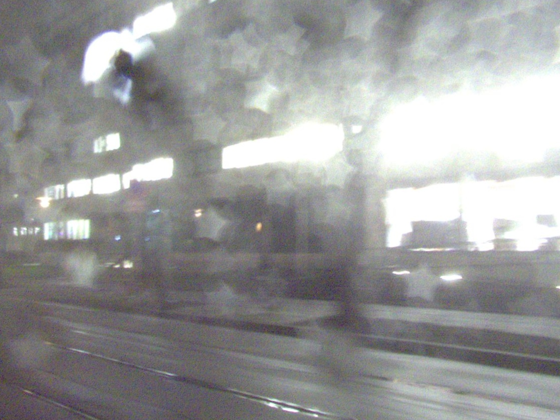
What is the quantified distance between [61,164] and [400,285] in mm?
35440

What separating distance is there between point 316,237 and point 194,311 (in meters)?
11.7

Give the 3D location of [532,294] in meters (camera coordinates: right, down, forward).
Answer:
(6.16, 2.02, 12.50)

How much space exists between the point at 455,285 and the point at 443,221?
29.0 feet

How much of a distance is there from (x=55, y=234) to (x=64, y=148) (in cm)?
727

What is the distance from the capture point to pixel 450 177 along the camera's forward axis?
20990 mm

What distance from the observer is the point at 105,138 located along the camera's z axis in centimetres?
3764

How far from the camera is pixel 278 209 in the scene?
24.7 meters

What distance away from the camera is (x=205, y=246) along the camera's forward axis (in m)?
28.1

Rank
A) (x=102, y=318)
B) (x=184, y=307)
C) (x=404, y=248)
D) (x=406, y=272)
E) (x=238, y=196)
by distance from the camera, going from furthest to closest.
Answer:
(x=238, y=196) > (x=404, y=248) > (x=406, y=272) > (x=184, y=307) > (x=102, y=318)

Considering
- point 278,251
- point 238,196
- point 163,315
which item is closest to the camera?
point 163,315

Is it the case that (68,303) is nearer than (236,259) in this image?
Yes

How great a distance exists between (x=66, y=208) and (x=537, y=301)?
3204cm

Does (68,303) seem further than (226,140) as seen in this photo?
No

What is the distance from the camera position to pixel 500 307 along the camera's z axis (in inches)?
479

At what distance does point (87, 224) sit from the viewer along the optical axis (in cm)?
3913

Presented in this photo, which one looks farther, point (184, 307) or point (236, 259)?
point (236, 259)

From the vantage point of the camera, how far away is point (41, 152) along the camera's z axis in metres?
44.1

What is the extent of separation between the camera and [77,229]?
3973 centimetres

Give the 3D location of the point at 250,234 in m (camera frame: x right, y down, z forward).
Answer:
(-1.55, 1.22, 25.68)

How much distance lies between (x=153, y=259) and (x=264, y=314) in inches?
811

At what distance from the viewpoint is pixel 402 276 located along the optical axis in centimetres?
1573

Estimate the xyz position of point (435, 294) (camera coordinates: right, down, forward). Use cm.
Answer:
(412, 221, 1346)
